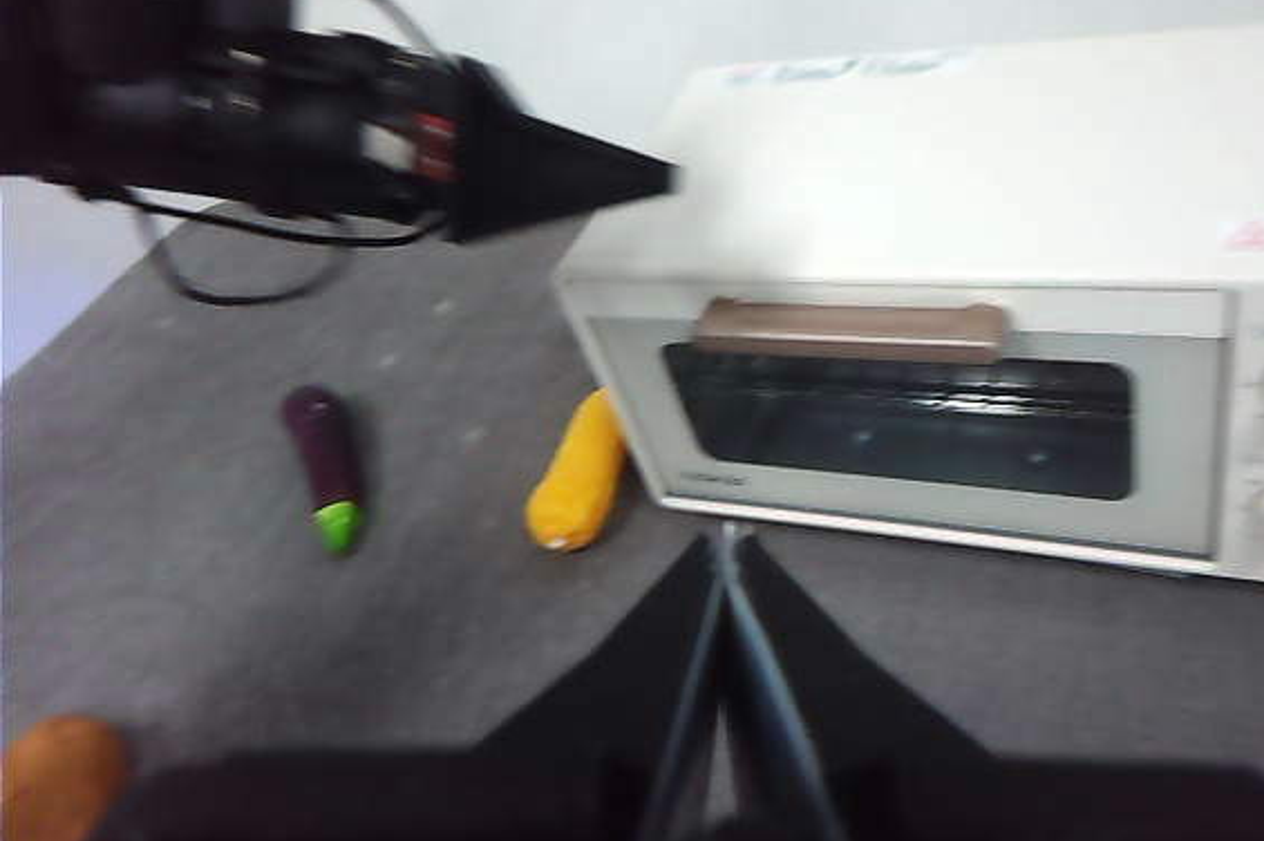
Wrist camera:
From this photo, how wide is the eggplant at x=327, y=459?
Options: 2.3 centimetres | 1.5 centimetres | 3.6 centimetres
3.6 centimetres
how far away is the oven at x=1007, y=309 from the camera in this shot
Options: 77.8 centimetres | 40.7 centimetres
40.7 centimetres
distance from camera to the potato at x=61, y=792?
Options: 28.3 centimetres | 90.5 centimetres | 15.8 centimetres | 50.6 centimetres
50.6 centimetres
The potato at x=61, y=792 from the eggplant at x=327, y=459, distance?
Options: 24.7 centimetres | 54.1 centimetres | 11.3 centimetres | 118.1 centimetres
24.7 centimetres
